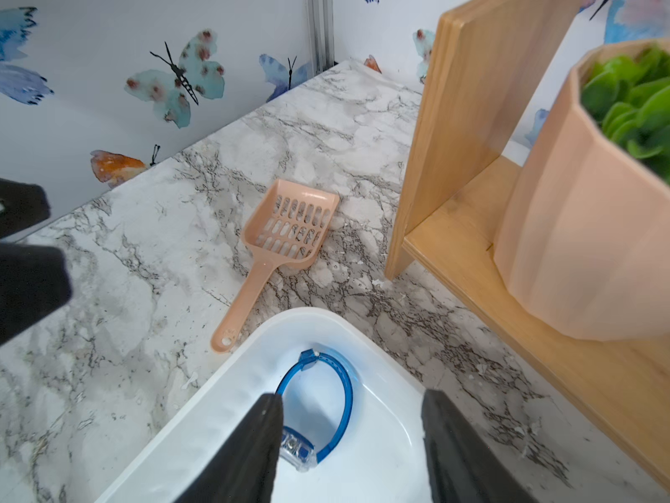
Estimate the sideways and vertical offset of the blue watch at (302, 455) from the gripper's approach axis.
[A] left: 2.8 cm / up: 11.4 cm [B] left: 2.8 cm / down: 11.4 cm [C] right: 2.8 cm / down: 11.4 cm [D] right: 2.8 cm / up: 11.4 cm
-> B
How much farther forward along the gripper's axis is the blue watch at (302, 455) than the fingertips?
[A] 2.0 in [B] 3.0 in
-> A
